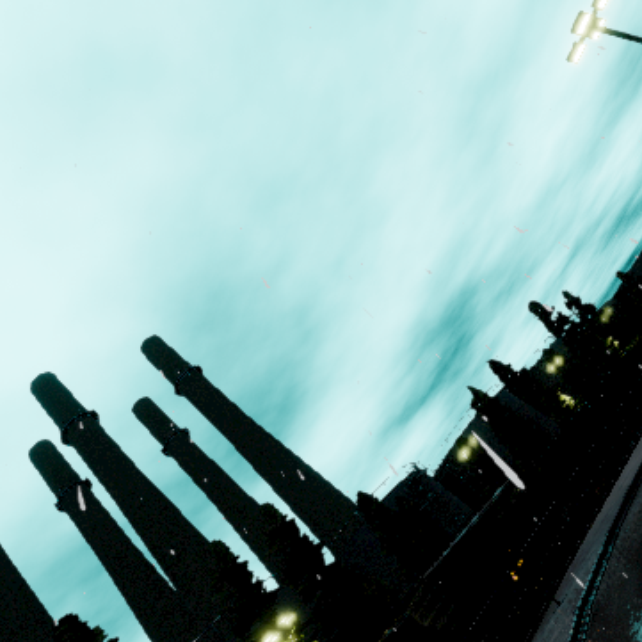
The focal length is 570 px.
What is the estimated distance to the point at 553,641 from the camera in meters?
21.4

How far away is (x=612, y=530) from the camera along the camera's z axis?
1037 inches

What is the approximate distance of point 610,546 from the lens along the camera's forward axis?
24774mm

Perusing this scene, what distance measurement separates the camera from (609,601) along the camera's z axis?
61.5 ft

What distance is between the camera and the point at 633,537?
21.9m

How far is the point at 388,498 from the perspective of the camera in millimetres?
55941

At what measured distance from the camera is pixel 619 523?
26547 millimetres

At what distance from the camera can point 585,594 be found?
71.7 ft
